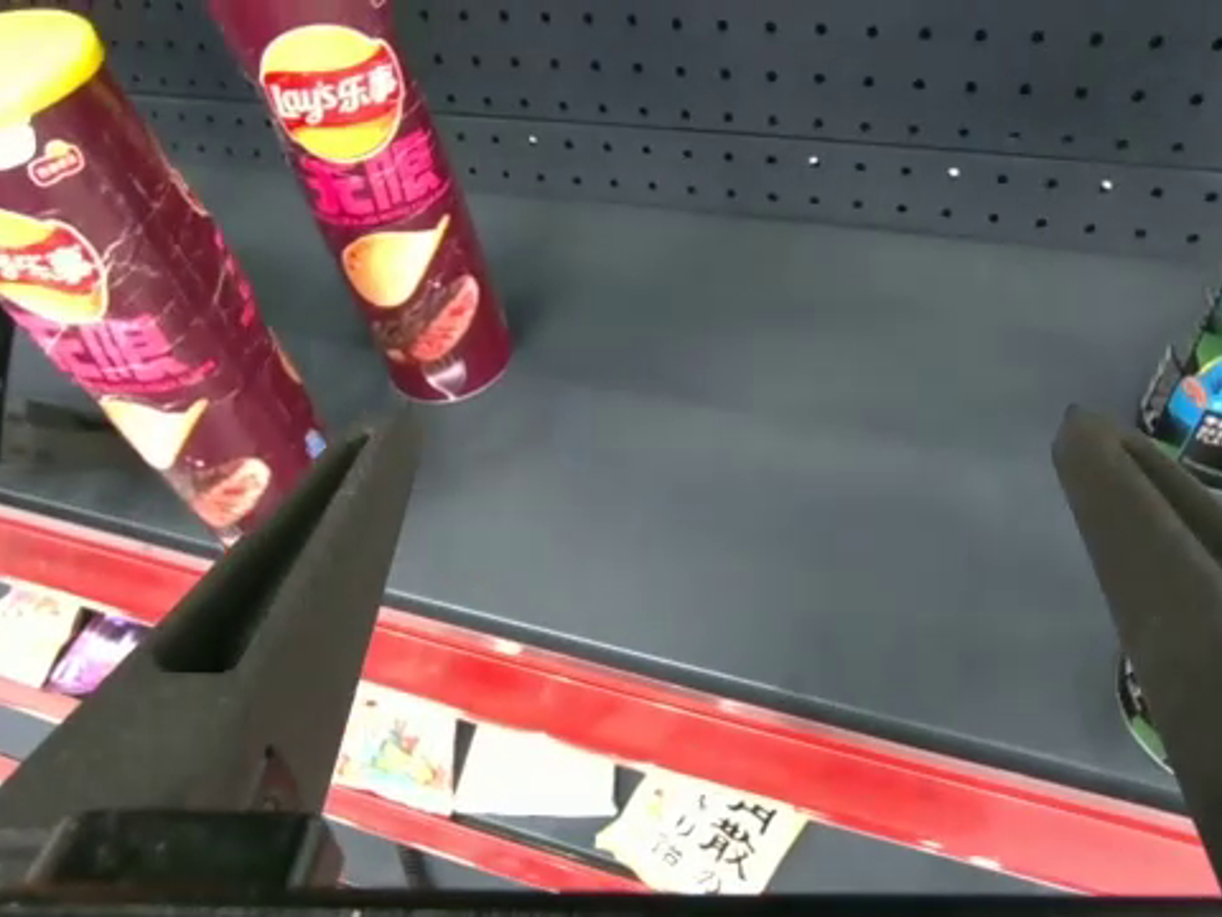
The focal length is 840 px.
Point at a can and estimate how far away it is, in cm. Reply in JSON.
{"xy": [1, 131], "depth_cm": 21.0}
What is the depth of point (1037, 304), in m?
0.426
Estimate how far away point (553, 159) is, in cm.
50.7
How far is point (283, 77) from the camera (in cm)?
28.6
